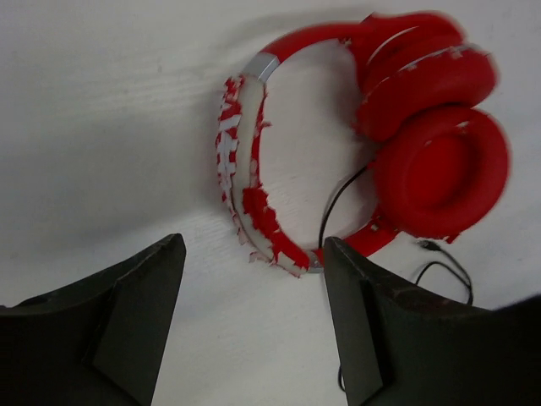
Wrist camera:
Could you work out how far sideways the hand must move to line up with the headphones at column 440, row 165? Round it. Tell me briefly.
5 in right.
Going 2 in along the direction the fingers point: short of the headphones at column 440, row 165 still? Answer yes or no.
yes
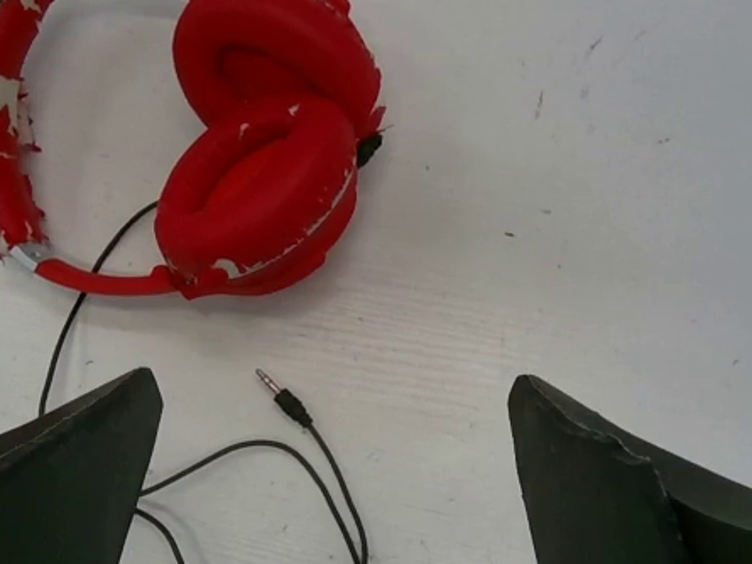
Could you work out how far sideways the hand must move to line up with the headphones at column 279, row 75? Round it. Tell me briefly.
1 in left.
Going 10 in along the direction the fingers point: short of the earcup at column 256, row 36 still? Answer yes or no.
no
